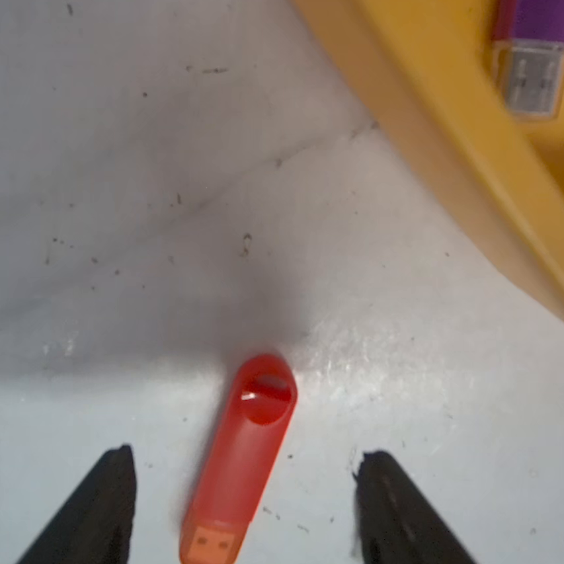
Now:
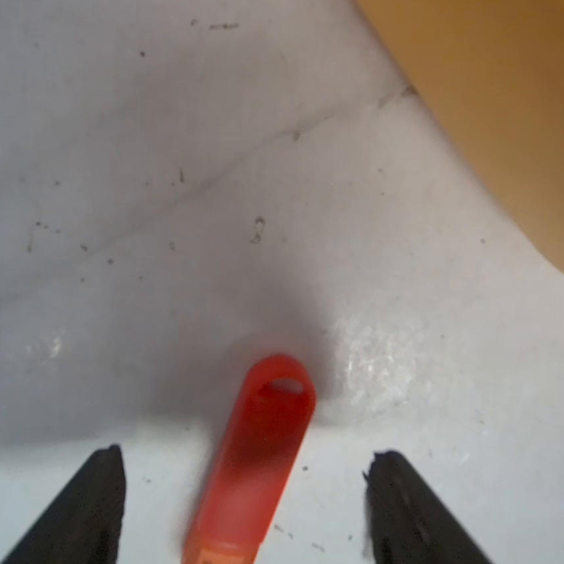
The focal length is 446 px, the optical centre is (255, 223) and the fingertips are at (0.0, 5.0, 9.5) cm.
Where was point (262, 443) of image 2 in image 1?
[251, 433]
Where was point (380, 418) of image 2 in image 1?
[357, 412]
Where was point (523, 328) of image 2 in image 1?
[486, 332]
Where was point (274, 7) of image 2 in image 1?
[258, 54]
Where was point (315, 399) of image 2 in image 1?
[297, 394]
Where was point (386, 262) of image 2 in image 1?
[360, 272]
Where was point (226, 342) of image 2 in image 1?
[218, 343]
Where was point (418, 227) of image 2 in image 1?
[388, 241]
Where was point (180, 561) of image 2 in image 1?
[179, 538]
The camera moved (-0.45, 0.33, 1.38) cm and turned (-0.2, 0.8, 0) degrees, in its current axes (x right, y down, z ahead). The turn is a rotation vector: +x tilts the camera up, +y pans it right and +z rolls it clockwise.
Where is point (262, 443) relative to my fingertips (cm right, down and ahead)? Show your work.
Match in image 1: (251, 433)
Lens distortion: small
Corrected for the turn = (251, 433) rotated by (0.2, -0.8, 0) degrees = (245, 431)
Parallax in x = 245 − 262 = -17 px
Pixels from centre = 245 − 255 = -10 px
Depth = (focal length × move right − pixels from centre × move ahead) / parallax = (446 × (-0.45) − (-10) × 1.38) / (-17) = (-200.7 − (-13.8)) / (-17) = -186.9 / (-17) = 11.0 cm
Right of the camera ≈ 0.2 cm
Down from the camera ≈ 5.1 cm
From the fingertips = (right, down, depth) − fingertips = (0.2, 5.1, 11.0) − (0.0, 5.0, 9.5) = (0.2, 0.1, 1.5) cm
Between the fingers? maybe
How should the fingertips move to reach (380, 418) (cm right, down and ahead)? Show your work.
Match in image 1: (357, 412)
Lens distortion: small
Corrected for the turn = (357, 412) rotated by (0.2, -0.8, 0) degrees = (350, 410)
Parallax in x = 350 − 380 = -30 px
Pixels from centre = 350 − 255 = 95 px
Depth = (focal length × move right − pixels from centre × move ahead) / parallax = (446 × (-0.45) − 95 × 1.38) / (-30) = (-200.7 − 131.1) / (-30) = -331.8 / (-30) = 11.1 cm
Right of the camera ≈ 3.1 cm
Down from the camera ≈ 4.6 cm
From the fingertips = (right, down, depth) − fingertips = (3.1, 4.6, 11.1) − (0.0, 5.0, 9.5) = (3.1, -0.4, 1.6) cm
Between the fingers? no
